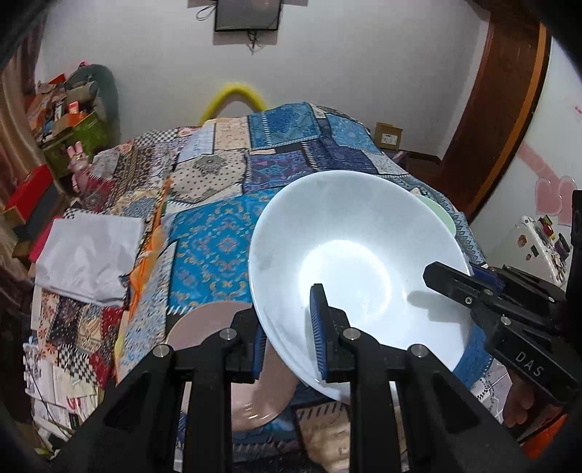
depth from camera for the spot at x=303, y=389
1) 46 centimetres
2) 23 centimetres
=> 2
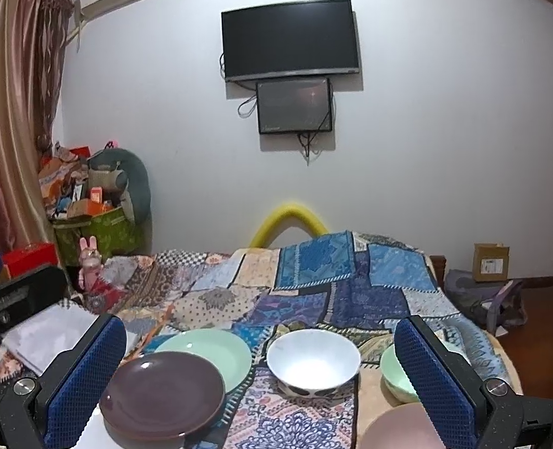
depth from camera for the spot at x=160, y=271
1) 185 centimetres
2) 83 centimetres
3) 124 centimetres
4) 277 centimetres
=> 3
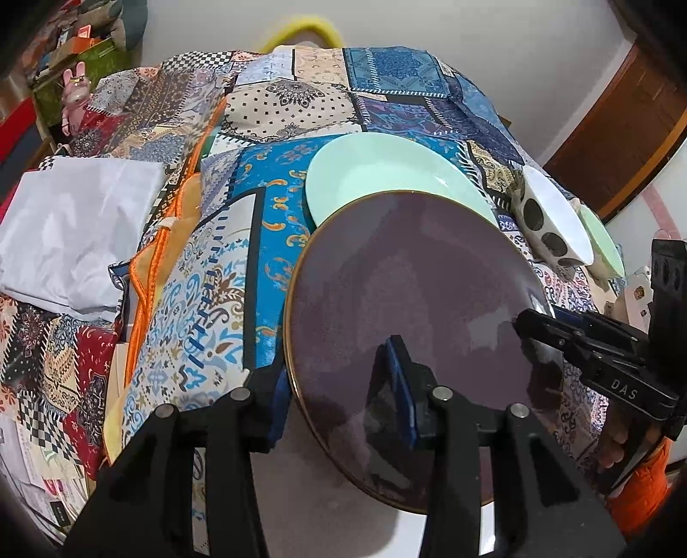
depth from camera for the spot at x=278, y=216
1) 12 centimetres
2) 18 centimetres
=> 2
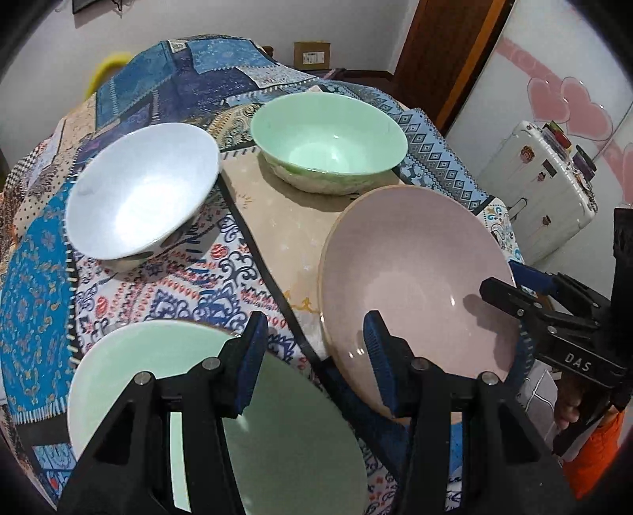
depth from camera for the spot at x=524, y=252
1) 91 centimetres
2) 58 centimetres
=> 2
